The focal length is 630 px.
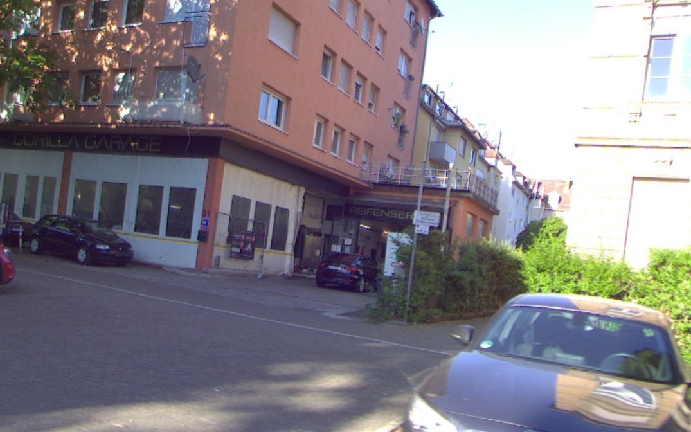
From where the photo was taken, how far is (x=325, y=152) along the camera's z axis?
91.3ft

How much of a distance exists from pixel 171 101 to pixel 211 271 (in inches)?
240

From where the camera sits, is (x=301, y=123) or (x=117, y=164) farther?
(x=301, y=123)

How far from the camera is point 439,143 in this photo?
47890 mm

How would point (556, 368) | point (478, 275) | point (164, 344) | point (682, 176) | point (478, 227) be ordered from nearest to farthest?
point (556, 368)
point (164, 344)
point (682, 176)
point (478, 275)
point (478, 227)

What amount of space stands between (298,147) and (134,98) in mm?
6560

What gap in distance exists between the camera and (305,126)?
2592 cm

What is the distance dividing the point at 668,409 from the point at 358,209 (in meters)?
26.7

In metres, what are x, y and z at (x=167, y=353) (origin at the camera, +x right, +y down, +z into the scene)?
(-2.31, 1.71, 8.01)

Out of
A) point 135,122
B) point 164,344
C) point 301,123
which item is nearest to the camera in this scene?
point 164,344

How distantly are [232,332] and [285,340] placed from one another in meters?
0.96

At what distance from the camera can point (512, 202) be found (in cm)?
7598

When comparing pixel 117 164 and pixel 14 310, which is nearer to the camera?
pixel 14 310

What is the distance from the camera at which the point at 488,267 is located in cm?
2027

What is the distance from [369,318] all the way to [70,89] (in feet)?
53.5

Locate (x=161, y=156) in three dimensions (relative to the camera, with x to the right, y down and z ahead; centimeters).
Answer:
(-650, -200, 2205)

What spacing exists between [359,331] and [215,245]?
32.4 ft

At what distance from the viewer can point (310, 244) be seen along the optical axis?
31.2m

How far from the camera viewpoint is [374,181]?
102ft

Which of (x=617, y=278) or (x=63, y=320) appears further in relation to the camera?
(x=617, y=278)

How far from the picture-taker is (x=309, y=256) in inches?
1228

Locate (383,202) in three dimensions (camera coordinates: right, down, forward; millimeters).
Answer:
(1674, -576, 29286)

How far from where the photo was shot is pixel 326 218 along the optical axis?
32.0 m
